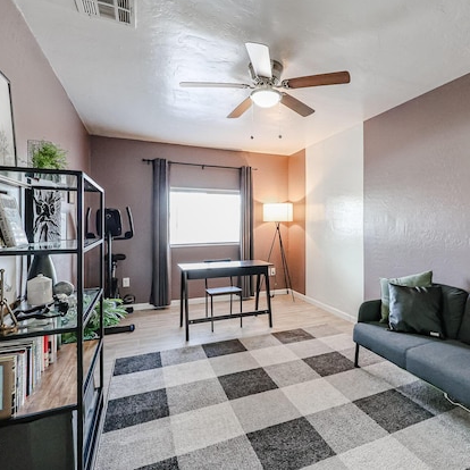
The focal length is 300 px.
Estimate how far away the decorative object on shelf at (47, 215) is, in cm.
204.1
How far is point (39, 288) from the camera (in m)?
1.553
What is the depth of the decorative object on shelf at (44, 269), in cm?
182.2
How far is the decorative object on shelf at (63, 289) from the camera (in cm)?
169.2
